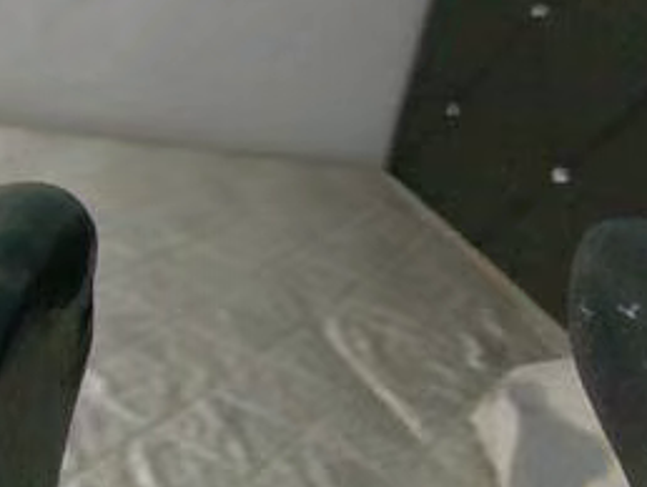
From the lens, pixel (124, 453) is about 77.7 cm away.
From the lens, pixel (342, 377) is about 98.0 cm away.
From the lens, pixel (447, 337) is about 112.7 cm away.
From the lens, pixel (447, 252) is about 135.7 cm away.
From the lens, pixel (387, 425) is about 92.5 cm away.
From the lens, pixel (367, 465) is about 85.6 cm away.
